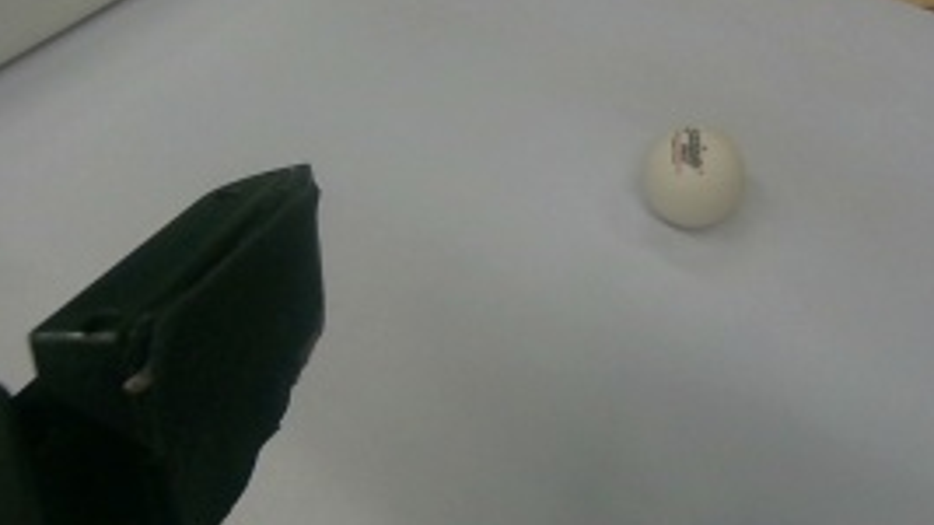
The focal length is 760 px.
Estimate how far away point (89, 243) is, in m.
0.305
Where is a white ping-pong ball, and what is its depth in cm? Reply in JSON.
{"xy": [690, 166], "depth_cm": 28.1}
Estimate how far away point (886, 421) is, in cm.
25.5
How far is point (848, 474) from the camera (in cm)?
24.4
